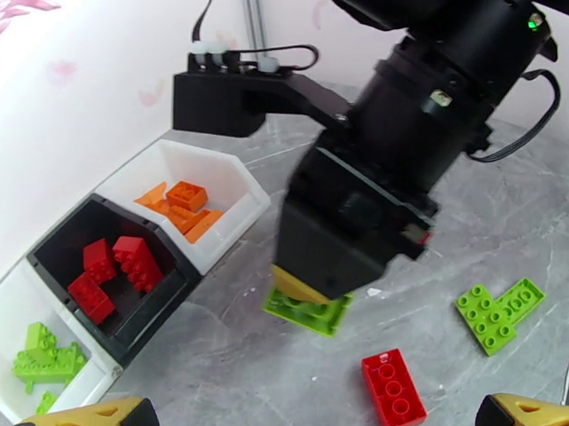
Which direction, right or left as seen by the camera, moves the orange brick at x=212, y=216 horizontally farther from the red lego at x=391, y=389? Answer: Left.
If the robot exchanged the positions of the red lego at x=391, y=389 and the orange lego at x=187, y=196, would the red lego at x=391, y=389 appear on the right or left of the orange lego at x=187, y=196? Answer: Left.
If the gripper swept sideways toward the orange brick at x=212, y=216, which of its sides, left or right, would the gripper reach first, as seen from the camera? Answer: Right.
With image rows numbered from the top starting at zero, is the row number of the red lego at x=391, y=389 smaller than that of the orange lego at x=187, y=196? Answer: No.
